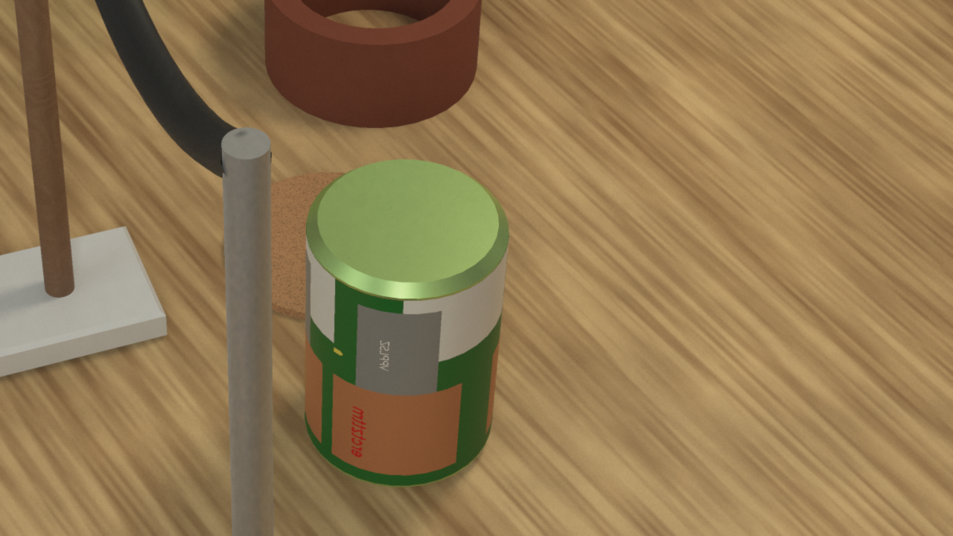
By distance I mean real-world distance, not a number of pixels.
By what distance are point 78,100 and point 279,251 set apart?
0.455ft

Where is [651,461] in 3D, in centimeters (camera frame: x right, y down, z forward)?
(6.9, 7.6, 88.4)

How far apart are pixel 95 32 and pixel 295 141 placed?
122mm

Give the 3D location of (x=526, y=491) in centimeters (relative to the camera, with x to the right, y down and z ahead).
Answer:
(1.9, 8.7, 86.9)

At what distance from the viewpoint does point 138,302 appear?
2.986ft

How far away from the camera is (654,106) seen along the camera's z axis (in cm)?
104.2

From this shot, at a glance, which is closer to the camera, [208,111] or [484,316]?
[208,111]

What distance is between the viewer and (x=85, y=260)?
0.93 m

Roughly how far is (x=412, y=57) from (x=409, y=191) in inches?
7.18

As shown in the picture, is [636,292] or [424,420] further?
[636,292]

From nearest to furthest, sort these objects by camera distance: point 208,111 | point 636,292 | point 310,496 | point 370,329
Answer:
point 208,111 < point 370,329 < point 310,496 < point 636,292

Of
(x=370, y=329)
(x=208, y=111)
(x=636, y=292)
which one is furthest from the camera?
(x=636, y=292)

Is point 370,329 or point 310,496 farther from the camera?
point 310,496

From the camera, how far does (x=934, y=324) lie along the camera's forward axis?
949 millimetres

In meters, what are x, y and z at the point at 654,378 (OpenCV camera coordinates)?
(0.073, 0.045, 0.917)

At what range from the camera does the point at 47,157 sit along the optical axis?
2.813ft

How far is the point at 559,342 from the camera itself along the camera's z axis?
0.93 m

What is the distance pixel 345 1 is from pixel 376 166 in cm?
25.8

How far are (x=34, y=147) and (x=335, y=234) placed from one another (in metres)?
0.13

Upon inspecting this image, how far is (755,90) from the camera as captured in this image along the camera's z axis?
1.05m

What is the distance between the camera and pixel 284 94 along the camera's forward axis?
1.03 m

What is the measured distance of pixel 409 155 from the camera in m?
1.01

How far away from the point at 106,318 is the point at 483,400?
0.530 feet
